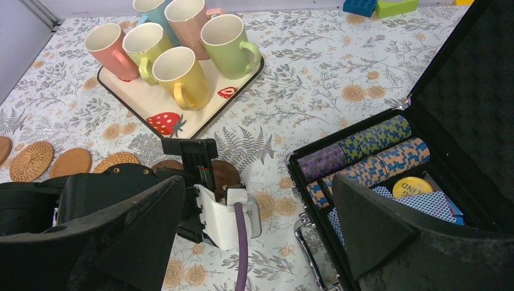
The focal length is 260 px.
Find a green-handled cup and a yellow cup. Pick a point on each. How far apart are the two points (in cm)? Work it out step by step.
Green-handled cup: pixel (231, 51), depth ≈ 46.7 cm
Yellow cup: pixel (168, 69), depth ≈ 47.7 cm
Gap in the image plane ≈ 11.9 cm
Depth gap = 47.7 - 46.7 = 1.0 cm
Straight-line distance = √(gap in the image plane² + depth gap²) = √(11.9² + 1.0²) = 11.9 cm
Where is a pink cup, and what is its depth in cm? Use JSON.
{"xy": [104, 39], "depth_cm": 54.7}
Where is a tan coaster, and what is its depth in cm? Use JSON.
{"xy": [74, 162], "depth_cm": 53.2}
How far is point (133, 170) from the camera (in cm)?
20.9
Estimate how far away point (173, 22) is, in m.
0.49
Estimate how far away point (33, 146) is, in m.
0.58
